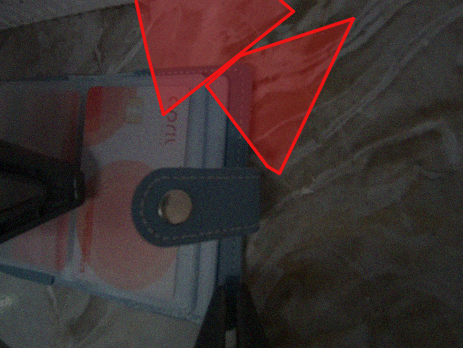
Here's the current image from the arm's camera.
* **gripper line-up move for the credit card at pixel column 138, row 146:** Left 40 millimeters; up 48 millimeters
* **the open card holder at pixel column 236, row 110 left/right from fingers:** Right 4 millimeters
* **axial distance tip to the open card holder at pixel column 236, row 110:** 33 millimeters
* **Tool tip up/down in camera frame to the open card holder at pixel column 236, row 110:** Up
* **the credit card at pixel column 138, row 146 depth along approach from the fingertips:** 34 millimeters
